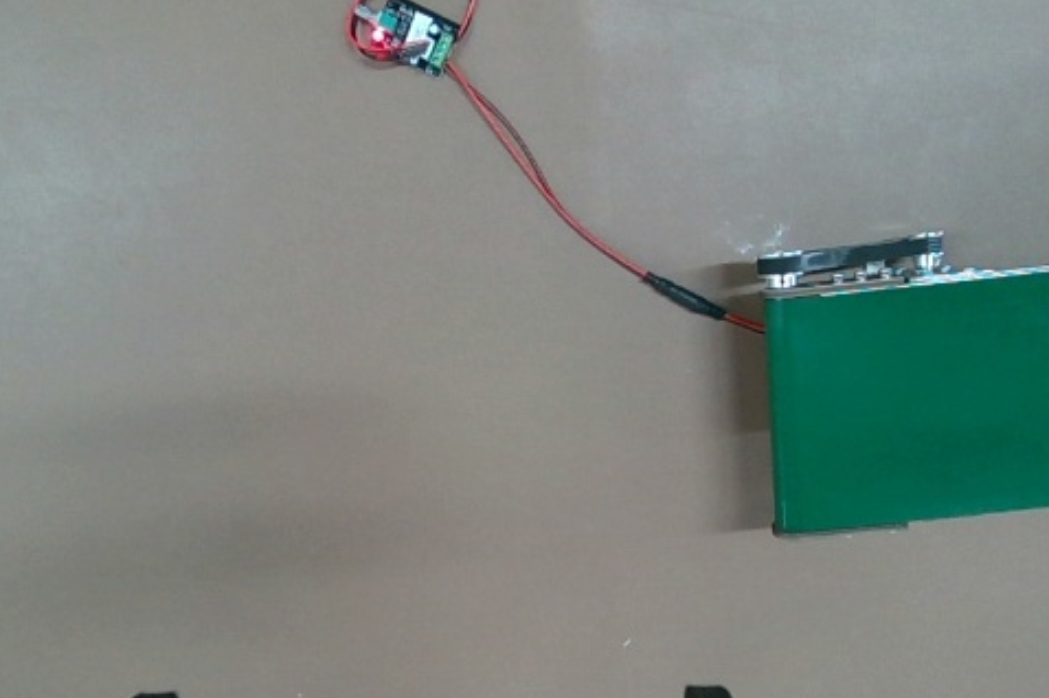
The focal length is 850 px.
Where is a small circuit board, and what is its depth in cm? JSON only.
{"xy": [420, 36], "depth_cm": 53.7}
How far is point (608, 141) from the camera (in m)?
0.557
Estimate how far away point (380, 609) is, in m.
0.626
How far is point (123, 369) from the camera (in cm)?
59.5
